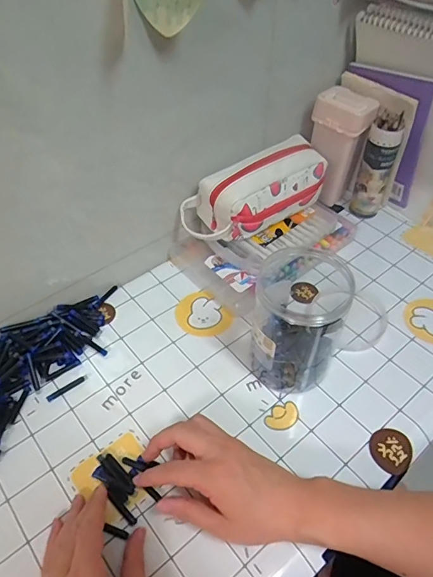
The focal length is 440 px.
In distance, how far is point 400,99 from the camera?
646 mm

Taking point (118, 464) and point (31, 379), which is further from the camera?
point (31, 379)

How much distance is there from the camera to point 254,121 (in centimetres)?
65.3

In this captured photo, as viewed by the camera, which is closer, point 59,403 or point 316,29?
point 59,403

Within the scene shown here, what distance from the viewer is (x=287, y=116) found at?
68.5 centimetres

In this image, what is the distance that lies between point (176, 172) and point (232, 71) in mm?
147

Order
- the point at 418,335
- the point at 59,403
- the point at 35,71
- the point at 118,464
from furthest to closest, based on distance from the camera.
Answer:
the point at 418,335 → the point at 59,403 → the point at 118,464 → the point at 35,71

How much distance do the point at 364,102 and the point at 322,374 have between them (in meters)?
0.41

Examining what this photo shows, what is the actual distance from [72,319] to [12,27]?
13.26 inches

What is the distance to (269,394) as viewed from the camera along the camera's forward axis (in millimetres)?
530

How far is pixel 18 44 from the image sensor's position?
38.1 centimetres

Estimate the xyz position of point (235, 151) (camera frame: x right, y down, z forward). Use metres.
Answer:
(0.028, -0.205, 0.659)

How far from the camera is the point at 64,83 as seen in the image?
1.407ft

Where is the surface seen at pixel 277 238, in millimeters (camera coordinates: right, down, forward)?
(90, -74, 648)

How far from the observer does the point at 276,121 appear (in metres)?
0.68

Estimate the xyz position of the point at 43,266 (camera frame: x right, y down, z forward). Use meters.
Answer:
(-0.218, -0.028, 0.555)

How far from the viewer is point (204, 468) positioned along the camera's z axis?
406 mm

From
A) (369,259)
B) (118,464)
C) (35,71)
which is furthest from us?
(369,259)

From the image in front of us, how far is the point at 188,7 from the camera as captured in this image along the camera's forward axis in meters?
0.43

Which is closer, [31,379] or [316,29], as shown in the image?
[31,379]

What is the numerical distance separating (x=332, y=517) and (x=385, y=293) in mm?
354

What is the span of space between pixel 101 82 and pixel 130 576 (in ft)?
1.54

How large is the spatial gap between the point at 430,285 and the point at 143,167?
1.473ft
